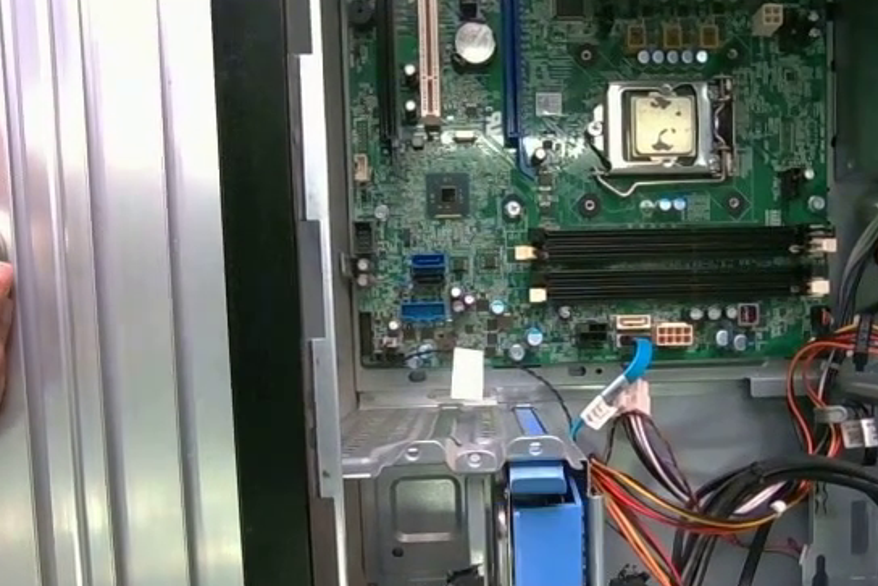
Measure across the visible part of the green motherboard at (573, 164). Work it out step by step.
True size ~ 24.5 cm
Edge pixels: (352, 164), (825, 164)
Apparent size = 825 - 352 = 473 px
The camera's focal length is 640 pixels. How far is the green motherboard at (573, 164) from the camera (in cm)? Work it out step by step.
Depth = focal length * true size / apparent size = 640 * 24.5 / 473 = 33.2 cm
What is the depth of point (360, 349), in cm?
32.7
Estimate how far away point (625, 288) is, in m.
0.325
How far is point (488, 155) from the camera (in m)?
0.325
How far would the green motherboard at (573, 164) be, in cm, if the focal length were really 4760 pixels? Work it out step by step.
Depth = focal length * true size / apparent size = 4760 * 24.5 / 473 = 246.6 cm
